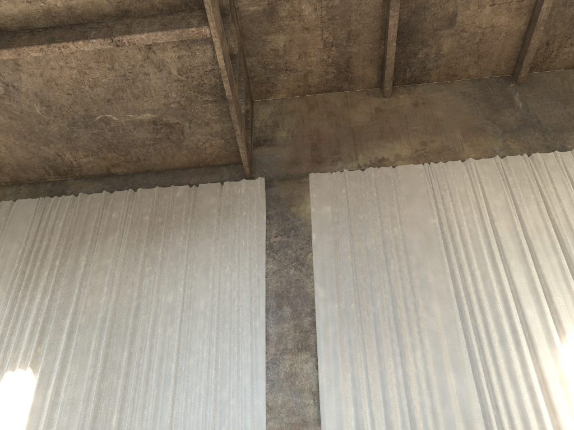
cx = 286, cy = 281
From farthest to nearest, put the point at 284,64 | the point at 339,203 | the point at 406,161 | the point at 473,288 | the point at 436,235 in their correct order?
the point at 284,64 → the point at 406,161 → the point at 339,203 → the point at 436,235 → the point at 473,288

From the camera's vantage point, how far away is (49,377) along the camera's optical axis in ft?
29.1

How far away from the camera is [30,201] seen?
11247 millimetres

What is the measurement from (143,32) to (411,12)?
598 cm

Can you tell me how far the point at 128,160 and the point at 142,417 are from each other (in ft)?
19.7

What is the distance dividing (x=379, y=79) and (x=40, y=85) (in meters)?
7.64

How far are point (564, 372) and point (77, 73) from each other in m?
10.2

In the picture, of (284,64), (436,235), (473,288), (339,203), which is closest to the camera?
(473,288)

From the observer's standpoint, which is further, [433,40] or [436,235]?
[433,40]

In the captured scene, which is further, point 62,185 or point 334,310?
point 62,185

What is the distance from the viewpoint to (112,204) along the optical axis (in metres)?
10.9

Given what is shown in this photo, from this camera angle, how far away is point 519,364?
26.7ft

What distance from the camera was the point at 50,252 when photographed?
10389 mm

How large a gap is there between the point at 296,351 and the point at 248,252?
2.30 meters

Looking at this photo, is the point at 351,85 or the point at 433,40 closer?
the point at 433,40

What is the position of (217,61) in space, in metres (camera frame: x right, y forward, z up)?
(-1.31, 9.25, 4.13)

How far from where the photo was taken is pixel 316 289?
9.26m

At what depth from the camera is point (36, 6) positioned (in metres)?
8.30

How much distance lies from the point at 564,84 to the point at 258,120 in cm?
739

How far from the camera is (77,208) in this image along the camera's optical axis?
10974 millimetres

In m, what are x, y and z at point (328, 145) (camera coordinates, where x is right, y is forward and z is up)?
(0.96, 11.49, 3.18)

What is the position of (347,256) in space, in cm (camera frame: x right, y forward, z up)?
(117, 955, 48)

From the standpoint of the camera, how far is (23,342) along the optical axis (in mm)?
9291
